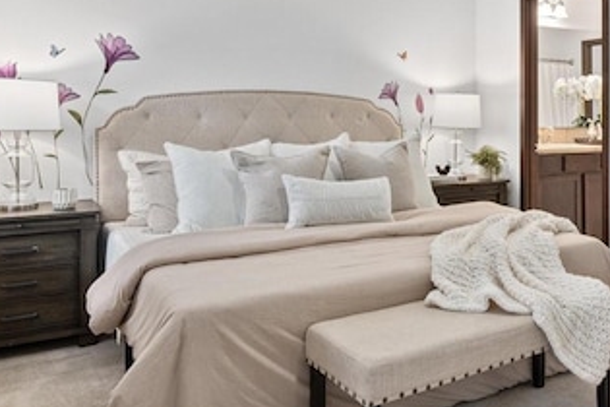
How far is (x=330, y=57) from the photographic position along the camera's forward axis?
4576 mm

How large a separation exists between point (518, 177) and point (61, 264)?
3.05m

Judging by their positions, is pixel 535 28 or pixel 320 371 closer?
pixel 320 371

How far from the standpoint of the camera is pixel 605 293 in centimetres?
235

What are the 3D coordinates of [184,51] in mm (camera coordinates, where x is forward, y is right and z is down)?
(4189, -726, -951)

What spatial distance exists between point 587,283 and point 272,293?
1197 millimetres

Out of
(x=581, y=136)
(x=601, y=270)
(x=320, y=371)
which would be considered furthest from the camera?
(x=581, y=136)

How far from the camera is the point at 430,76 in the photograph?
16.1 ft

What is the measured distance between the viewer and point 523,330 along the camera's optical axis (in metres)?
2.20

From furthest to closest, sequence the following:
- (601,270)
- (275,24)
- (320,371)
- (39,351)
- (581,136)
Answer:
(581,136)
(275,24)
(39,351)
(601,270)
(320,371)

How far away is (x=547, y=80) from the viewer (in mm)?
6278

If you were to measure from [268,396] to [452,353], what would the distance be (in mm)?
631

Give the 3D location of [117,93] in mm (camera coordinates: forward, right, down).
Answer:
(4085, -1082, -659)

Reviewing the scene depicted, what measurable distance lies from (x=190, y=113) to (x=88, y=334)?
1355 millimetres

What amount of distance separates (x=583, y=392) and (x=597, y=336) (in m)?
0.54

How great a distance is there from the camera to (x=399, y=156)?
370 centimetres

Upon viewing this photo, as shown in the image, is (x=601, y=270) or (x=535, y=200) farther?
(x=535, y=200)

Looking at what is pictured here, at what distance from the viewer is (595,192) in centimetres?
504

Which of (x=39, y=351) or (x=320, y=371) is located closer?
(x=320, y=371)

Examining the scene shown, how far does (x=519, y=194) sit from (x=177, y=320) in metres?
3.27

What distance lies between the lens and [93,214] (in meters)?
3.61

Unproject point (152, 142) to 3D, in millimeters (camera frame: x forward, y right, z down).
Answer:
(4073, -876, -373)

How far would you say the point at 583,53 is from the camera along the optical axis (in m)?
6.41
